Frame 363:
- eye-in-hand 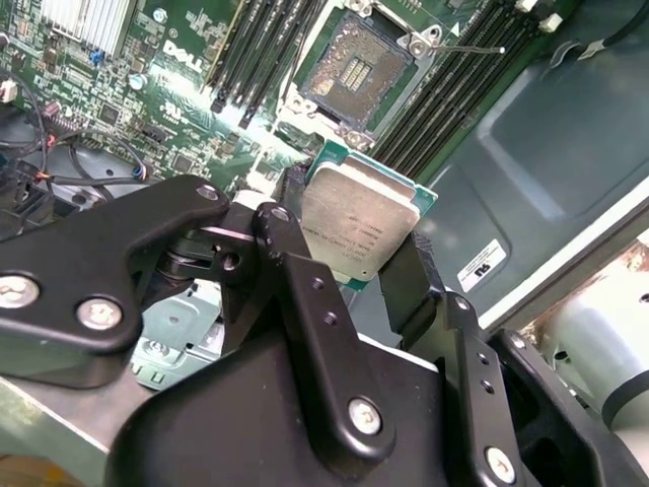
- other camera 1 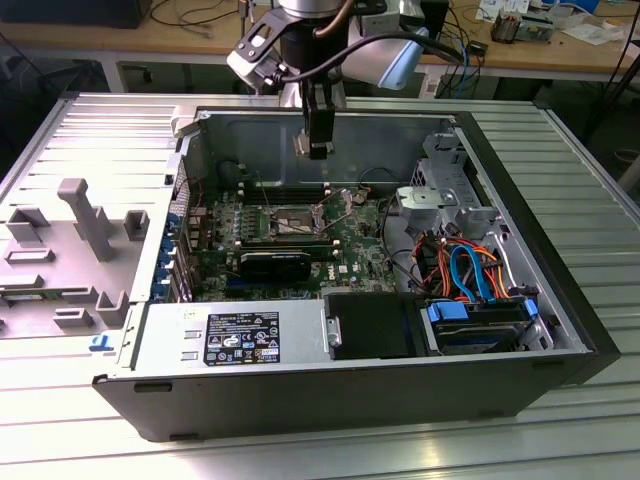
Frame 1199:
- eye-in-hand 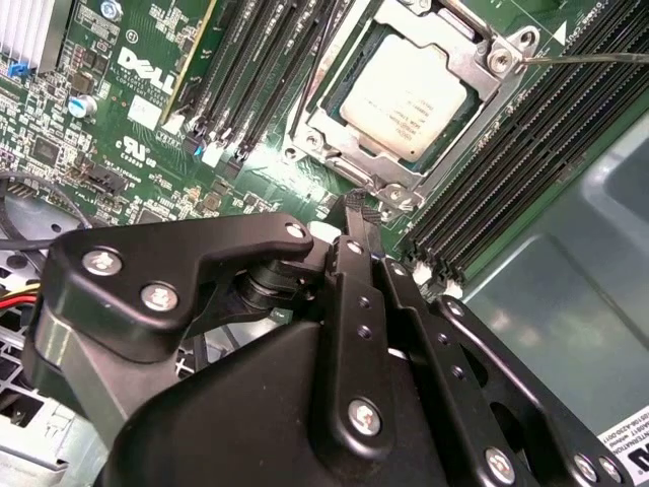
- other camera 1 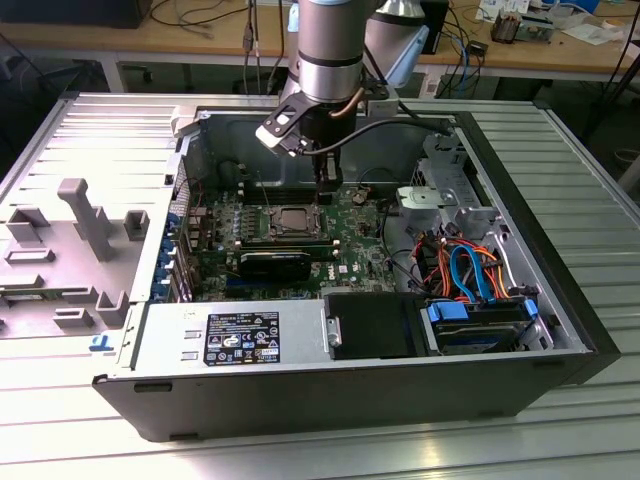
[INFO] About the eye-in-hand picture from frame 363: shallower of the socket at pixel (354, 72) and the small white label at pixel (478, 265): the small white label
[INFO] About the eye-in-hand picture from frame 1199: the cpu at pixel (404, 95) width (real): 4.2 cm
